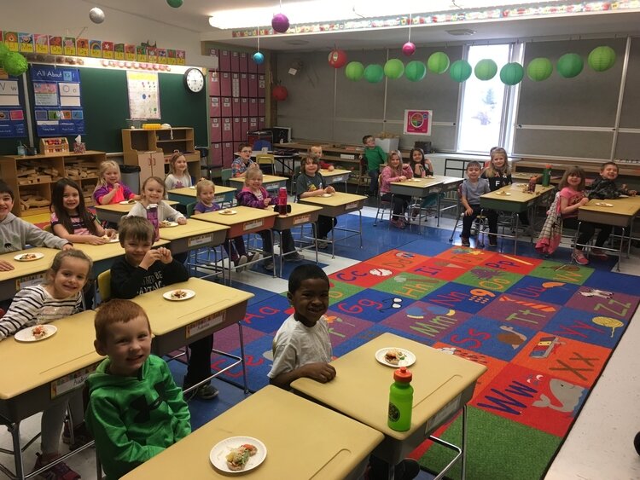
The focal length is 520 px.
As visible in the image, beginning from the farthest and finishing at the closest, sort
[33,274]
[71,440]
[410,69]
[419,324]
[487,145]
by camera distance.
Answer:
[487,145] > [410,69] > [419,324] > [33,274] > [71,440]

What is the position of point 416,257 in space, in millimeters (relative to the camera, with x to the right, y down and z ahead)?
(1192, 223, 6434)

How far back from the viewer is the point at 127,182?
29.7 feet

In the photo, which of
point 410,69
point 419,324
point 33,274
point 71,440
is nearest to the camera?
point 71,440

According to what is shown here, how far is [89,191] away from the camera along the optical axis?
889 cm

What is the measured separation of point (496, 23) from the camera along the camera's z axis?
7727 millimetres

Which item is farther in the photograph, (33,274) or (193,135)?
(193,135)

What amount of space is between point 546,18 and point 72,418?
24.7 feet

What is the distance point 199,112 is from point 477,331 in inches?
333

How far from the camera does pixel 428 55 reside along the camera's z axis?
35.0 feet

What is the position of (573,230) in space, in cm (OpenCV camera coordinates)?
(395, -15, 806)

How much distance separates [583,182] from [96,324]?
623cm

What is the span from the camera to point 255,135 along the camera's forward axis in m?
12.2

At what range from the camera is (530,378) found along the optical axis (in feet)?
11.7

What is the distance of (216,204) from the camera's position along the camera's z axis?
5.93 meters

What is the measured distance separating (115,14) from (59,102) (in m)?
1.89

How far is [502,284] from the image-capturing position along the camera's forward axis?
5500mm

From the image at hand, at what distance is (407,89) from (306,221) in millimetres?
6632

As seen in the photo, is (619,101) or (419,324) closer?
(419,324)

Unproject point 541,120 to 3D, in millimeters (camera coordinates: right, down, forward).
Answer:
(4110, -2218, 9617)

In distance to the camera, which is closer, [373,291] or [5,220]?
[5,220]

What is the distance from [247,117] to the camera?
41.0ft

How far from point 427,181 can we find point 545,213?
2.78 metres
